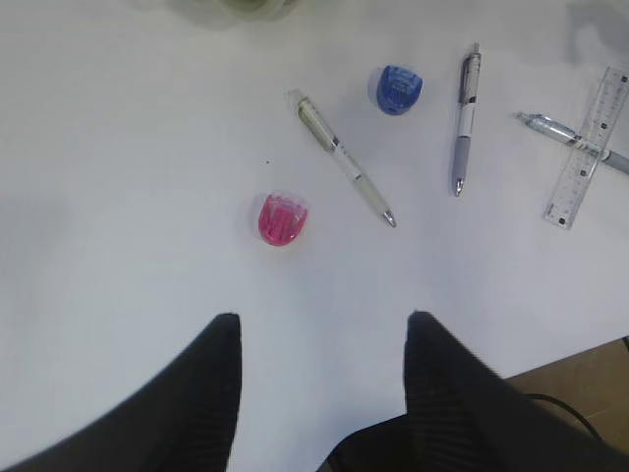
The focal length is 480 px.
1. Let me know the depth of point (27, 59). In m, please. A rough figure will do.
0.40 metres
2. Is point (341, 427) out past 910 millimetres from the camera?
No
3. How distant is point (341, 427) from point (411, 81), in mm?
302 millimetres
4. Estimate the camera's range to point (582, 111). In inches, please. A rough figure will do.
19 inches
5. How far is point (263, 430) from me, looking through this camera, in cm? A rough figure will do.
39 centimetres
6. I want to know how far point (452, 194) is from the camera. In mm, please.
442 millimetres
